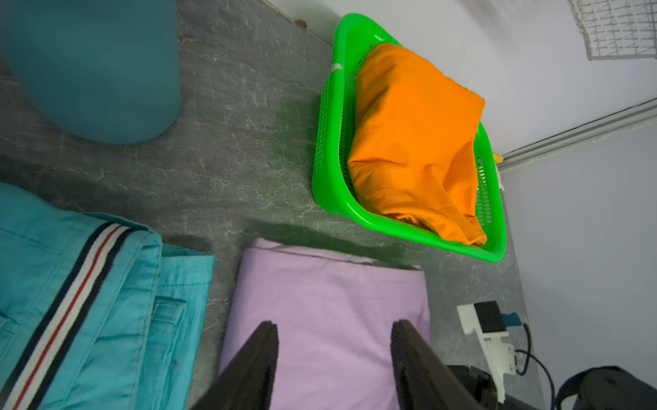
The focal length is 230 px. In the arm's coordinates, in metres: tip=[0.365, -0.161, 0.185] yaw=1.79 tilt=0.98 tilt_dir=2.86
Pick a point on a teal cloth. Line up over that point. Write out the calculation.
Teal cloth: pixel (126, 366)
Spot straight below the gripper: (234, 309)
Error right in the picture ≈ -0.069 m
Error up in the picture ≈ -0.029 m
Picture right, in the arm's axes = (cos(yaw), sin(yaw)) = (cos(1.79), sin(1.79)) = (-0.217, 0.976)
Picture up, in the arm's axes = (-sin(yaw), cos(yaw)) = (-0.976, -0.217)
Move = error right · picture right + error up · picture up = -0.069 · (-0.217, 0.976) + (-0.029) · (-0.976, -0.217) = (0.043, -0.061) m
New position = tip + move = (0.365, -0.161) + (0.043, -0.061) = (0.408, -0.222) m
Distance to move = √(0.043² + (-0.061)²) = 0.075 m
Lined up before moving (within 0.02 m)? 0.075 ≥ 0.02, so no
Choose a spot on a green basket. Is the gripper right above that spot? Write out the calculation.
Green basket: pixel (359, 33)
Spot straight below the gripper: (234, 309)
Error right in the picture ≈ 0.095 m
Error up in the picture ≈ 0.316 m
Picture right, in the arm's axes = (cos(yaw), sin(yaw)) = (cos(1.79), sin(1.79)) = (-0.217, 0.976)
Picture up, in the arm's axes = (-sin(yaw), cos(yaw)) = (-0.976, -0.217)
Move = error right · picture right + error up · picture up = 0.095 · (-0.217, 0.976) + 0.316 · (-0.976, -0.217) = (-0.329, 0.024) m
New position = tip + move = (0.365, -0.161) + (-0.329, 0.024) = (0.036, -0.137) m
Distance to move = √((-0.329)² + 0.024²) = 0.330 m
Lined up (within 0.02 m)? 0.330 ≥ 0.02, so no
